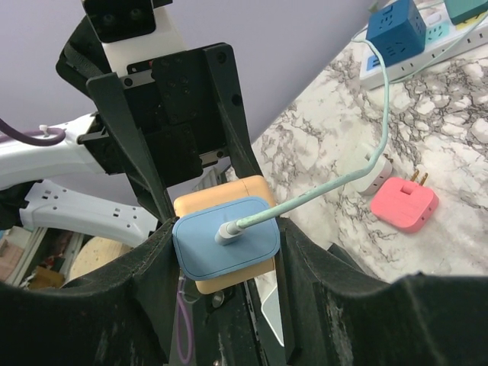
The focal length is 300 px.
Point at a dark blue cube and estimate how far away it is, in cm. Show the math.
Position in the image: (397, 27)
Endpoints: (373, 44), (422, 20)
Span in the image = √((422 - 373)² + (44 - 20)²) = 55 px
Physical span ≈ 7.5 cm
Distance = focal length × physical span / span in the image = 300 × 7.5 / 55 = 40.9 cm
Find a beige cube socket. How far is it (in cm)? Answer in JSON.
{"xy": [253, 186], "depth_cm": 17.5}
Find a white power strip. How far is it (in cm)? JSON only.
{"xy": [443, 33], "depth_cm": 41.0}
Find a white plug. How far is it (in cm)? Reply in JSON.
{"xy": [367, 186], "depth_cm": 39.3}
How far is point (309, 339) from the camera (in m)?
0.079
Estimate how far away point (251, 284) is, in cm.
49.0
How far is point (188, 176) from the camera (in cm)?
25.7
